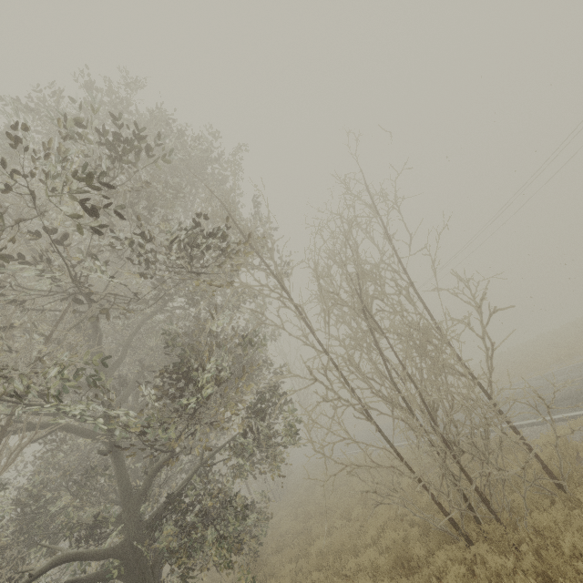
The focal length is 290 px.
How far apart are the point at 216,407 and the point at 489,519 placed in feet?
23.0

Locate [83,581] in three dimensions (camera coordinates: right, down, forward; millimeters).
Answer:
(-5004, 6975, 7008)

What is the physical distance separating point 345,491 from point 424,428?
10.1 m

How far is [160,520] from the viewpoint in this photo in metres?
7.79

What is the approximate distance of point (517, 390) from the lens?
16188mm

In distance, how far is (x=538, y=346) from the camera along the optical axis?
2844 centimetres

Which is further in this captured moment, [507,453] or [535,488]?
[507,453]

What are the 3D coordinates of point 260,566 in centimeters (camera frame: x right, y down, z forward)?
(-119, 1039, 1102)

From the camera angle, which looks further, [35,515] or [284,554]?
[284,554]

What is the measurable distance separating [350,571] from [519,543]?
14.4 ft

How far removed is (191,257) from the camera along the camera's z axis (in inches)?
227

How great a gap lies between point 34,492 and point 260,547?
9386 millimetres

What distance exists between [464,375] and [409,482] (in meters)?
5.87

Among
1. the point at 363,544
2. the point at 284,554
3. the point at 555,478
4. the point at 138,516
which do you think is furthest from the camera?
the point at 284,554

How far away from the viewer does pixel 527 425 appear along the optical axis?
443 inches

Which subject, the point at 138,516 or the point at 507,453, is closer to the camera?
the point at 138,516

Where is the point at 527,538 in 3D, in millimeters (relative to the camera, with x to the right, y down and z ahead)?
(4571, 4782, 5637)

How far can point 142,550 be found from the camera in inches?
297

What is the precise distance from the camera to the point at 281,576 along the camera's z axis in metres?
9.92

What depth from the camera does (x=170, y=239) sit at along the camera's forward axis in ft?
15.8

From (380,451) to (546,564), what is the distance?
1757 centimetres

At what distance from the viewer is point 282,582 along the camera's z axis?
8.84 metres

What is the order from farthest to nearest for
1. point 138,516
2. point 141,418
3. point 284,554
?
point 141,418 → point 284,554 → point 138,516
